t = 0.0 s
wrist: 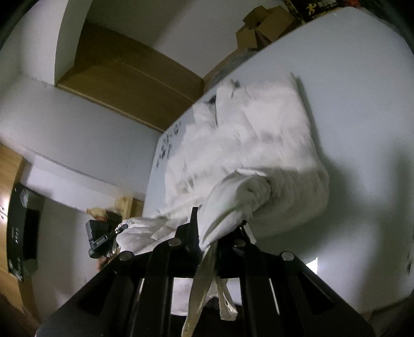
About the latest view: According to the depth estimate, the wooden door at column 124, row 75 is 1.140 metres from the camera.
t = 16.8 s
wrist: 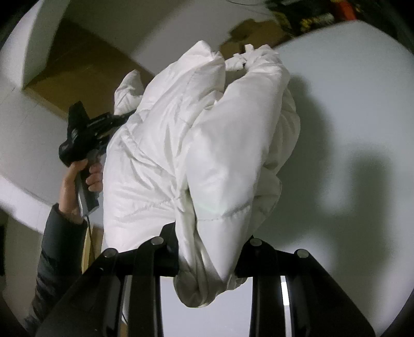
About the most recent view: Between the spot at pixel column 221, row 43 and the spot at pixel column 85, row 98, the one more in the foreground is the spot at pixel column 85, row 98.
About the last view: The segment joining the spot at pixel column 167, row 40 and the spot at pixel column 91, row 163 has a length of 1.734 metres.
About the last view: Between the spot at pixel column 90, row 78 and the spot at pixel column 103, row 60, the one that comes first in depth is the spot at pixel column 90, row 78.
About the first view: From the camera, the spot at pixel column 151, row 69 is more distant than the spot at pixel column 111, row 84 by 0.321 metres.
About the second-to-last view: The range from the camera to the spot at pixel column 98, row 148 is 0.889 metres.
